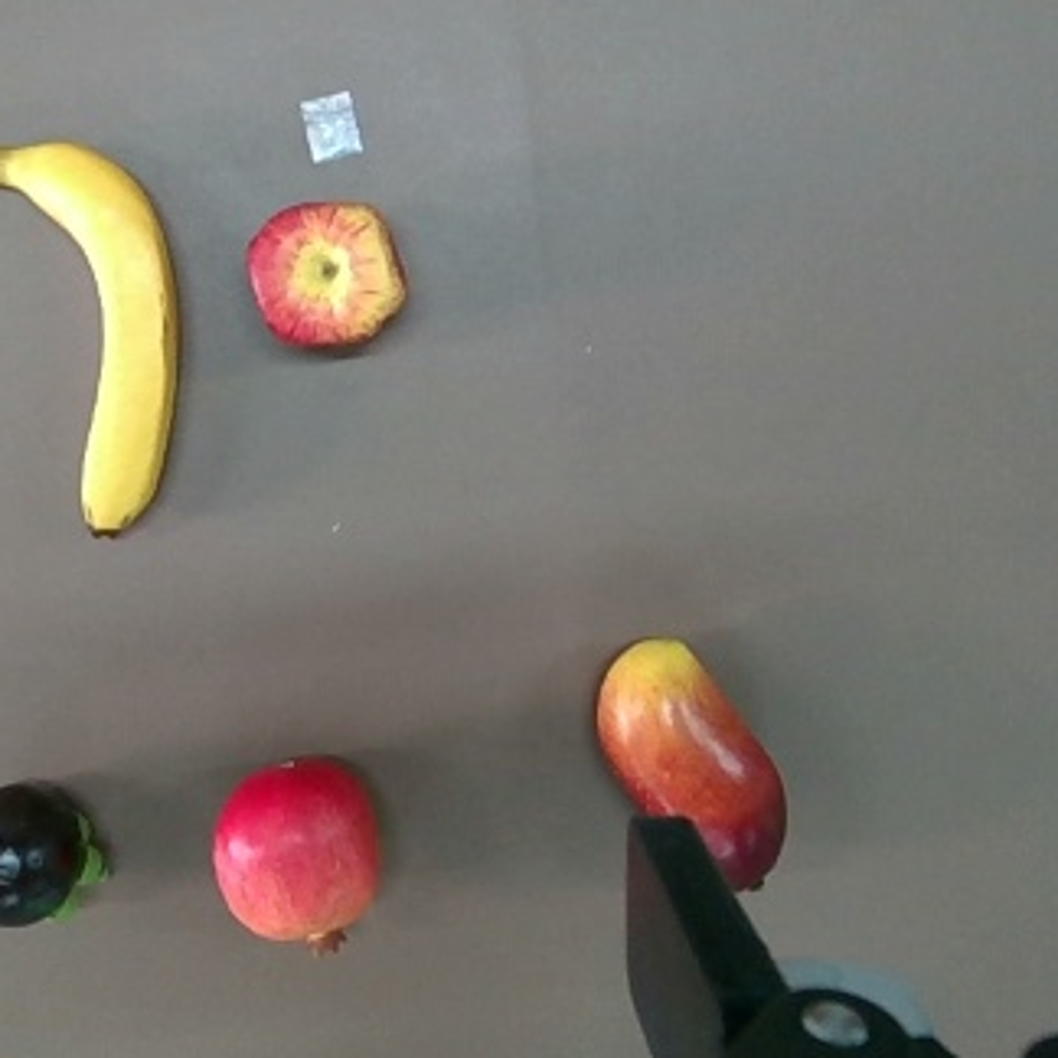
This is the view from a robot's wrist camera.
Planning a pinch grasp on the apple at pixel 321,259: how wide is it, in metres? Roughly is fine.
0.07 m

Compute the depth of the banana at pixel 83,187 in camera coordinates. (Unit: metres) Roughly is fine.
0.57 m

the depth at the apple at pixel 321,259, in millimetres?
541 mm

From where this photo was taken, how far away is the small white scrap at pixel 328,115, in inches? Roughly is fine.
23 in

